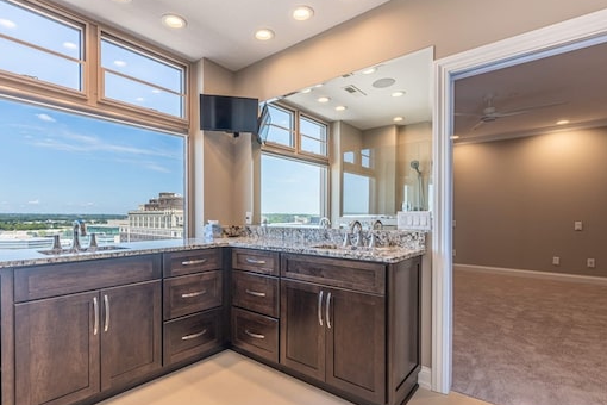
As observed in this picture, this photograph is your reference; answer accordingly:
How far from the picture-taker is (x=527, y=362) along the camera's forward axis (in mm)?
2609

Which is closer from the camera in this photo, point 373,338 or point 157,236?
point 373,338

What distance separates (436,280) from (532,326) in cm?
205

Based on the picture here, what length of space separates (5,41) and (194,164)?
5.41 feet

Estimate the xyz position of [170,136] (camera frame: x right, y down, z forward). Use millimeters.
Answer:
(-1355, -664, 3238)

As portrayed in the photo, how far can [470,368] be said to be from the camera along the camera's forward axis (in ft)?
8.17

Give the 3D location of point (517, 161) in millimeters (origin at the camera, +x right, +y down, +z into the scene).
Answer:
(3849, -725, 6128)

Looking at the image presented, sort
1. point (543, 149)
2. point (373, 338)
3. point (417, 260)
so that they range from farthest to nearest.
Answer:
point (543, 149)
point (417, 260)
point (373, 338)

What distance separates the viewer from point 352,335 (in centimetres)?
199

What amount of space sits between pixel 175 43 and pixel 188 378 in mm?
2878

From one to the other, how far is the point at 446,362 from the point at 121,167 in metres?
3.05

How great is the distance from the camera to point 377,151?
267 centimetres

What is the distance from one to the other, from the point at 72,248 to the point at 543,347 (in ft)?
13.0

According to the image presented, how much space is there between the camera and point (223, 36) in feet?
9.59

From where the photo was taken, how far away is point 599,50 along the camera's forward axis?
313cm

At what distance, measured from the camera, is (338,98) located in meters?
2.85

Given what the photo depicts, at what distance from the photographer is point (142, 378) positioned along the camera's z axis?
2.11 m

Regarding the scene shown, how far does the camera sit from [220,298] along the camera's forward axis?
266cm

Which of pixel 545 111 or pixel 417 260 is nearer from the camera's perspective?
pixel 417 260

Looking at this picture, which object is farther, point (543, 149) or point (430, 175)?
point (543, 149)

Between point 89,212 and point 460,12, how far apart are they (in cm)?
313

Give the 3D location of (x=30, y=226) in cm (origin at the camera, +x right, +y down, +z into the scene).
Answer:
(-205, 19, 229)

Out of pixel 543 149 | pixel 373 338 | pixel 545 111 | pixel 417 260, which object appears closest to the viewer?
pixel 373 338
